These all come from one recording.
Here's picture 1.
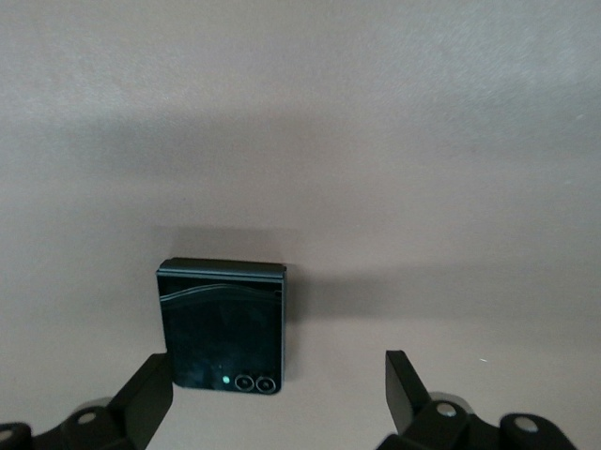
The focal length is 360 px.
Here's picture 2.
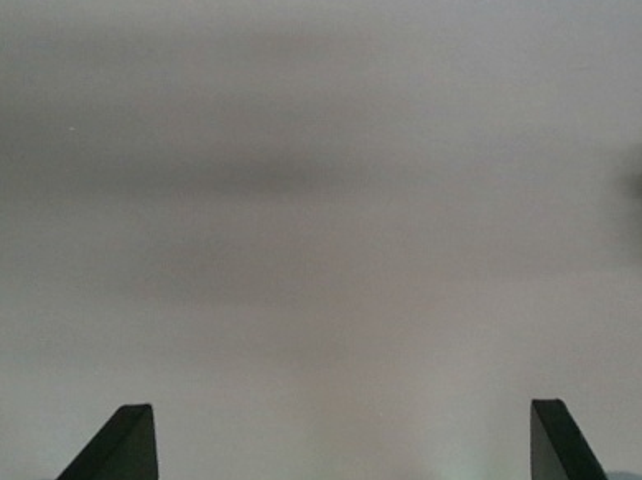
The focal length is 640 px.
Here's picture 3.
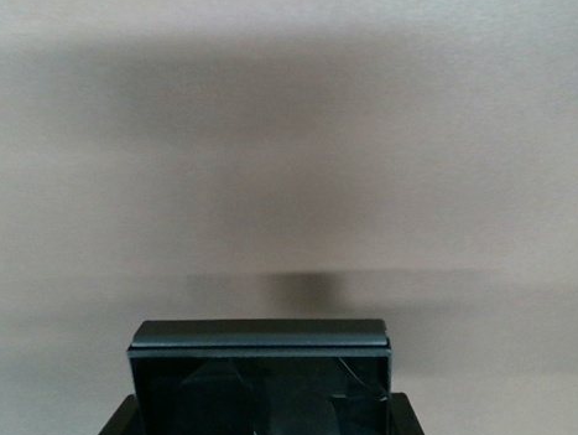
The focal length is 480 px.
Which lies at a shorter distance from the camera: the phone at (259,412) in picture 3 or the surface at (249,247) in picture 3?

The phone at (259,412) in picture 3.

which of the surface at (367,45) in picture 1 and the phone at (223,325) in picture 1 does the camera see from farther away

The phone at (223,325) in picture 1.

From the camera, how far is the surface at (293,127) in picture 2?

Around 53.5 centimeters.

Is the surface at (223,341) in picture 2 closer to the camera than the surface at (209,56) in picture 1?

No.

